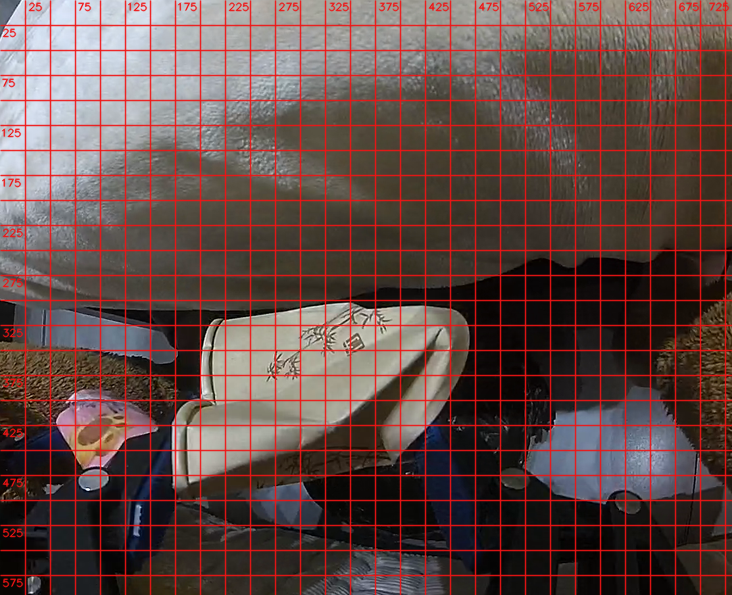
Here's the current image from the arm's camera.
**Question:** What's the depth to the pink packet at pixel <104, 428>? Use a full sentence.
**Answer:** The camera depth at the pink packet at pixel <104, 428> is 14.5 cm.

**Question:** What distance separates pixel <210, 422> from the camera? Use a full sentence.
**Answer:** Pixel <210, 422> lies at roughly 9.2 cm from the camera.

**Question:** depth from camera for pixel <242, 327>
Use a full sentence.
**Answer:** The estimated depth of pixel <242, 327> from the camera is 12.7 cm.

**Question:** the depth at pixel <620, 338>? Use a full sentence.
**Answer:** Seen from the camera, pixel <620, 338> lies at a depth of 42.8 cm.

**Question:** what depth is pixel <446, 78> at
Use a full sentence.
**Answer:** The z-distance from the camera to pixel <446, 78> is 9.0 cm.

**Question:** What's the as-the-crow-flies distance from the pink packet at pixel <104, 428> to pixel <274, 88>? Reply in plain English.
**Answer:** Straight-line distance, the pink packet at pixel <104, 428> to pixel <274, 88>: 14.9 cm.

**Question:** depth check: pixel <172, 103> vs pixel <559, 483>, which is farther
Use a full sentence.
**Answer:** Measured from the camera, the farther of pixel <172, 103> and pixel <559, 483> is pixel <559, 483>.

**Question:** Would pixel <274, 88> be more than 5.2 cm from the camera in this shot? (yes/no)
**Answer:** yes

